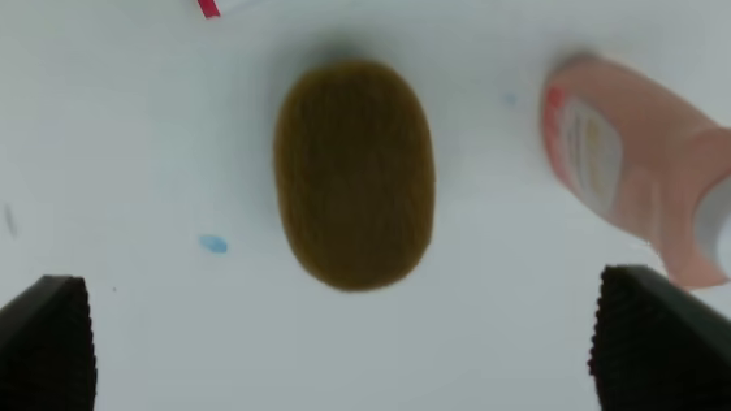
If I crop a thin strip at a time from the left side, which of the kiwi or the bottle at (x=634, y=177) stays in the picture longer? The bottle
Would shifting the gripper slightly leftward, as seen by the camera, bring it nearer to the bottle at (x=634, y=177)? No
